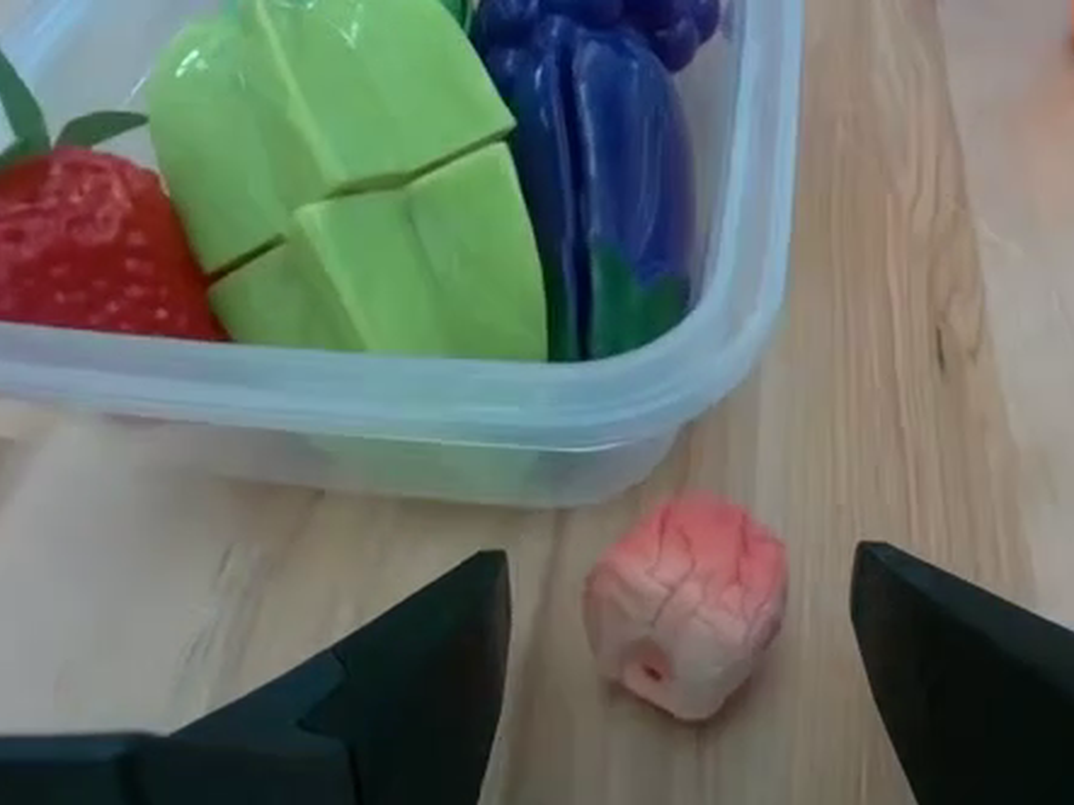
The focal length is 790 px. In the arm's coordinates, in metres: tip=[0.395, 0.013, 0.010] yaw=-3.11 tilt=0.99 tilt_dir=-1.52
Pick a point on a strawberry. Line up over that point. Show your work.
Strawberry: at (52, 243)
Going straight down, the gripper lands at: (677, 582)
Offset right in the picture ≈ -0.076 m
Offset up in the picture ≈ 0.026 m
Picture right, in the arm's axes = (cos(yaw), sin(yaw)) = (cos(-3.11), sin(-3.11)) = (-1.000, -0.032)
Picture up, in the arm's axes = (-sin(yaw), cos(yaw)) = (0.032, -1.000)
Move = offset right × picture right + offset up × picture up = -0.076 × (-1.000, -0.032) + 0.026 × (0.032, -1.000) = (0.077, -0.024) m
Goal = tip + move = (0.395, 0.013) + (0.077, -0.024) = (0.472, -0.011) m
Length of the move = √(0.077² + (-0.024)²) = 0.081 m
Lined up before the move (within 0.02 m)? 0.081 ≥ 0.02, so no
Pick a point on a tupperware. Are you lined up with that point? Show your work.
Tupperware: at (551, 413)
Going straight down, the gripper lands at: (677, 582)
Offset right in the picture ≈ -0.014 m
Offset up in the picture ≈ 0.001 m
Picture right, in the arm's axes = (cos(yaw), sin(yaw)) = (cos(-3.11), sin(-3.11)) = (-1.000, -0.032)
Picture up, in the arm's axes = (-sin(yaw), cos(yaw)) = (0.032, -1.000)
Move = offset right × picture right + offset up × picture up = -0.014 × (-1.000, -0.032) + 0.001 × (0.032, -1.000) = (0.014, -0.001) m
Goal = tip + move = (0.395, 0.013) + (0.014, -0.001) = (0.409, 0.012) m
Length of the move = √(0.014² + (-0.001)²) = 0.014 m
Lined up (within 0.02 m)? 0.014 < 0.02, so yes
